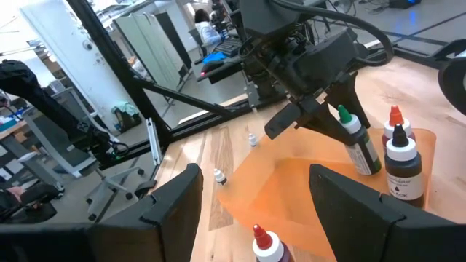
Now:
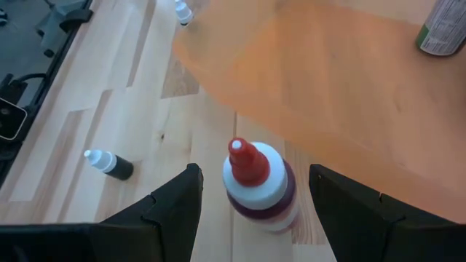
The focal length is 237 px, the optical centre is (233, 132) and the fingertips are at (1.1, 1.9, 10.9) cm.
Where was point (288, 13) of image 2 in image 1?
[283, 168]
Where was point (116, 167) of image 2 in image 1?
out of view
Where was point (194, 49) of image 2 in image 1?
[228, 195]
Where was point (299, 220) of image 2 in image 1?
out of view
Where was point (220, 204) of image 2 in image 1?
out of view
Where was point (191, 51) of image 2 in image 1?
[227, 196]
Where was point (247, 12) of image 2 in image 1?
[257, 171]
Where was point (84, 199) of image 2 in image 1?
out of view
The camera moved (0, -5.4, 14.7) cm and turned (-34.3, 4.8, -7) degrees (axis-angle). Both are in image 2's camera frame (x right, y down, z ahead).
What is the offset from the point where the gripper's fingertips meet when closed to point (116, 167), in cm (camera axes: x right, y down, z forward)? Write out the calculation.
Same point in image 1: out of view, so can't triangulate
Estimated depth: about 21.0 cm
Right of the camera: about -10.5 cm
Down from the camera: about 3.2 cm
From the fingertips = (right, down, depth) - fingertips = (-10.5, 3.2, 21.0) - (1.1, 1.9, 10.9) = (-11.6, 1.3, 10.1) cm
If I closed now, would that point be between the fingertips? no
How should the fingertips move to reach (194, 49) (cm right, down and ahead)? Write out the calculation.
Same point in image 1: (228, 195)
Lens distortion: small, but the parallax is too slight for a reliable depth
Estimated depth: about 21.0 cm
Right of the camera = (x - centre x) * depth / focal length = (194 - 233) * 21.0 / 237 = -3.5 cm
Down from the camera = (y - centre y) * depth / focal length = (49 - 132) * 21.0 / 237 = -7.4 cm
From the fingertips = (right, down, depth) - fingertips = (-3.5, -7.4, 21.0) - (1.1, 1.9, 10.9) = (-4.6, -9.3, 10.1) cm
If I closed now, would that point be between the fingertips? no
